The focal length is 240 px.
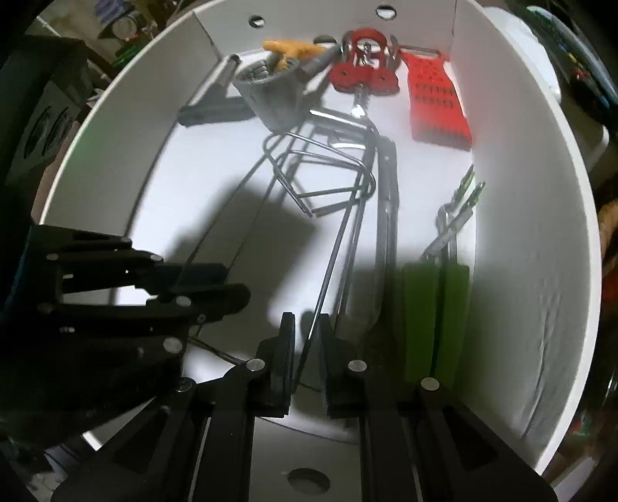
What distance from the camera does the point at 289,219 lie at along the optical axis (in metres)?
0.164

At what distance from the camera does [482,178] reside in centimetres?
12.7

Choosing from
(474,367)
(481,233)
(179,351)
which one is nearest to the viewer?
(179,351)

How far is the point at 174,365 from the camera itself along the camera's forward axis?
0.063 m

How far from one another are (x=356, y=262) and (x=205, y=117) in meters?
0.207

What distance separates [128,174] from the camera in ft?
0.583

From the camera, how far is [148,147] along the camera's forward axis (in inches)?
7.52

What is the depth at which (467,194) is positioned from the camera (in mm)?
133

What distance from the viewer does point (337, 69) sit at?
169 millimetres

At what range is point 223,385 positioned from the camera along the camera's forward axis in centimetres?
6.3

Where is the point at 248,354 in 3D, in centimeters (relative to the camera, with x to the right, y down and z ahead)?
(-3.8, 6.7, 15.0)

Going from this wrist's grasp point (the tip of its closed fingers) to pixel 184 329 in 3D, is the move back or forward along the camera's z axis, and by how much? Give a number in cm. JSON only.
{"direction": "back", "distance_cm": 4.3}

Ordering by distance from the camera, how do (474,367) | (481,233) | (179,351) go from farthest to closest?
1. (481,233)
2. (474,367)
3. (179,351)

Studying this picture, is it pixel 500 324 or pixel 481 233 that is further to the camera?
pixel 481 233

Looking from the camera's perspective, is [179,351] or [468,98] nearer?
[179,351]

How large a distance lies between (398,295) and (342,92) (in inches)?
7.05

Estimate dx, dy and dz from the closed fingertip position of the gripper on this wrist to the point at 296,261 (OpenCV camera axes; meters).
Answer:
(-0.006, -0.033, 0.028)

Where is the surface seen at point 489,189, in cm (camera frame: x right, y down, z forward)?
(12.0, -4.4, 11.5)

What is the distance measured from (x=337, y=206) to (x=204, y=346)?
0.140 metres

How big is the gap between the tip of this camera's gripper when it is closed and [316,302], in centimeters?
2.1

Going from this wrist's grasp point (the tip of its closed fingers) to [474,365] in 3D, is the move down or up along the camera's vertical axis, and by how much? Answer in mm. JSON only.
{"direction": "down", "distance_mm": 26}

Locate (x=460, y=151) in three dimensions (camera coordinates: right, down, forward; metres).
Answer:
(0.122, -0.082, 0.143)

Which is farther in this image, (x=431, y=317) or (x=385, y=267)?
(x=385, y=267)

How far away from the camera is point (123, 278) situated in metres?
0.099

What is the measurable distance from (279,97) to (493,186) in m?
0.161

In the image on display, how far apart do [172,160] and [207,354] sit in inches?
7.59

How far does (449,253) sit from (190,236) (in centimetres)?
18.8
